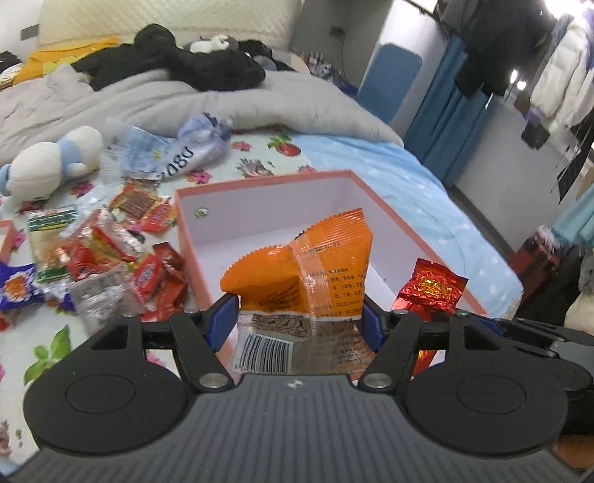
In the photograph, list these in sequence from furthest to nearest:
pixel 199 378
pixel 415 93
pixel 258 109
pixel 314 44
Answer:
pixel 415 93, pixel 314 44, pixel 258 109, pixel 199 378

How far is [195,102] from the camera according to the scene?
0.634m

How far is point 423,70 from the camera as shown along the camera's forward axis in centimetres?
182.7

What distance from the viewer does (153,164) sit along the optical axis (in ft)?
1.708

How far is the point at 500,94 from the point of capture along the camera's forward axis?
1.040 meters

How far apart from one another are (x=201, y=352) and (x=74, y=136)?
58.0 cm

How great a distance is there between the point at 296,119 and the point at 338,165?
19.1 cm

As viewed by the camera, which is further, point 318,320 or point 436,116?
point 436,116

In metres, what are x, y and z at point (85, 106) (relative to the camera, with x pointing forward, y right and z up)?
(0.506, -0.548, 0.330)

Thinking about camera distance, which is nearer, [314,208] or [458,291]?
[458,291]

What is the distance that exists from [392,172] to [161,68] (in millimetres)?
813

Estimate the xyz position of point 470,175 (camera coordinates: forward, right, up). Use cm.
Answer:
(201.1, 149.5, 50.1)

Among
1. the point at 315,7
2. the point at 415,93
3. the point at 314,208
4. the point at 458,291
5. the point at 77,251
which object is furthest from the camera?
the point at 415,93

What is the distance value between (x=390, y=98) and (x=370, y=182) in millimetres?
1217

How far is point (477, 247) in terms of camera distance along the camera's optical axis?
0.649 meters

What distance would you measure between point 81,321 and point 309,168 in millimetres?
590

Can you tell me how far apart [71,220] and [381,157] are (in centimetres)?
83.8

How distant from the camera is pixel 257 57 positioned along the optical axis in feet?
3.861

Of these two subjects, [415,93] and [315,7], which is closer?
[315,7]

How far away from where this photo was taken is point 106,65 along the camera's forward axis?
66.8 centimetres

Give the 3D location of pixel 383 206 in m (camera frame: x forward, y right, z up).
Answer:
(0.442, 0.144, 0.045)

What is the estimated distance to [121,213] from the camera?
1.397 feet

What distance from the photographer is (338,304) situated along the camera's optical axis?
0.132 metres
